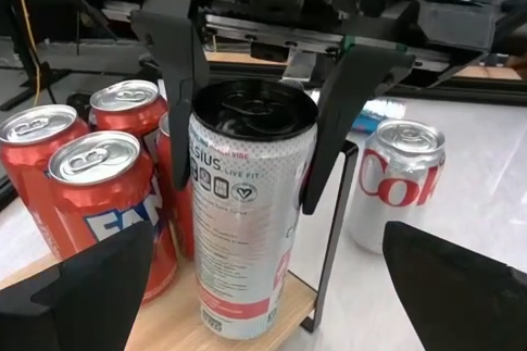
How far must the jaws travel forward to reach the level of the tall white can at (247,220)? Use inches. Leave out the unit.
1.7
